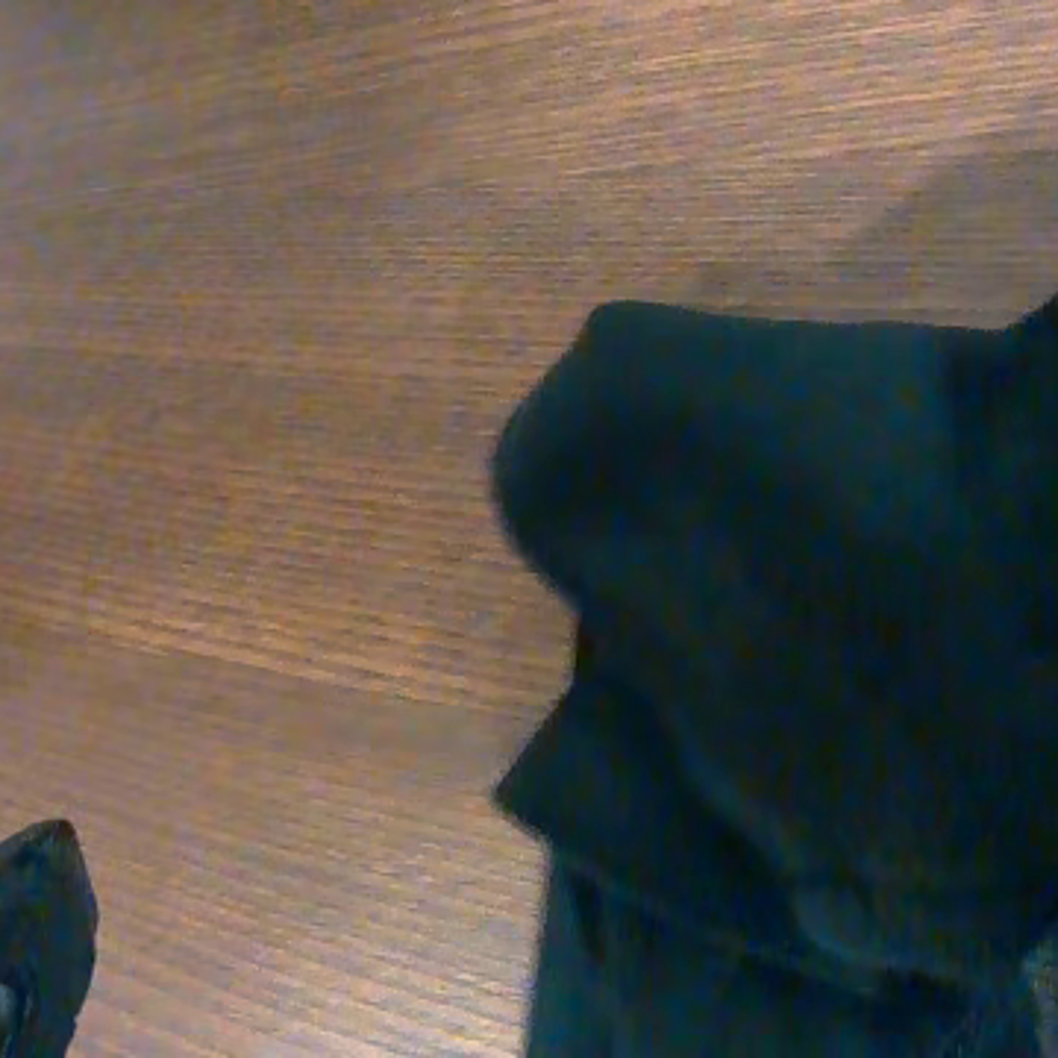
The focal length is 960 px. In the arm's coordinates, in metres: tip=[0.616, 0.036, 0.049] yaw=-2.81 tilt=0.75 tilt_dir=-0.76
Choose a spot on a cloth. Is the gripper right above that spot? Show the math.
Cloth: pixel (1033, 586)
Going straight down, the gripper lands at: (679, 823)
Offset right in the picture ~ 0.049 m
Offset up in the picture ~ 0.031 m
Picture right, in the arm's axes = (cos(yaw), sin(yaw)) = (cos(-2.81), sin(-2.81)) = (-0.946, -0.326)
Picture up, in the arm's axes = (-sin(yaw), cos(yaw)) = (0.326, -0.946)
Move = offset right * picture right + offset up * picture up = 0.049 * (-0.946, -0.326) + 0.031 * (0.326, -0.946) = (-0.036, -0.045) m
Target = tip + move = (0.616, 0.036) + (-0.036, -0.045) = (0.580, -0.009) m
Length of the move = sqrt((-0.036)**2 + (-0.045)**2) = 0.058 m
Lined up (within 0.02 m)? 0.058 >= 0.02, so no
